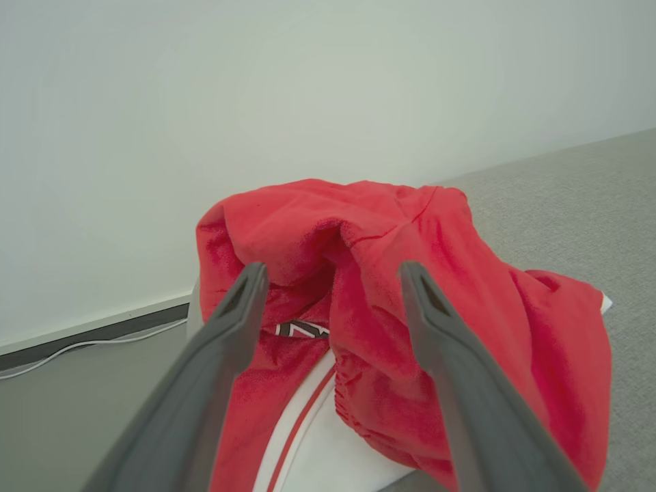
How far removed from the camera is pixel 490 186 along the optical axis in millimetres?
360

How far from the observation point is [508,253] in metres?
0.277

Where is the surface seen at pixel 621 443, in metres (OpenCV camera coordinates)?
(0.150, 0.101, 0.166)

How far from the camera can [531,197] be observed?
0.333m

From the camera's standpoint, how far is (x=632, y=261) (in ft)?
0.823

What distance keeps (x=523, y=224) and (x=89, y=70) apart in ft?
1.487

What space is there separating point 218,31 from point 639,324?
1.451 feet

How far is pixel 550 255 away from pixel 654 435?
13.5 cm

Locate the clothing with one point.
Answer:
(499,342)

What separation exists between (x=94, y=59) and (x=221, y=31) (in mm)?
131

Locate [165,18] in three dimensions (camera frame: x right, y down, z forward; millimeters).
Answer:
(-162, -227, 324)

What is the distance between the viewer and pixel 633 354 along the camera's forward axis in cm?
19.8

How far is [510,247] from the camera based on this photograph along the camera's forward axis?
28.2cm

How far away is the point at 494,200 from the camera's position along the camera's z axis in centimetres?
34.0

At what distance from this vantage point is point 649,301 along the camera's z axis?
0.223m
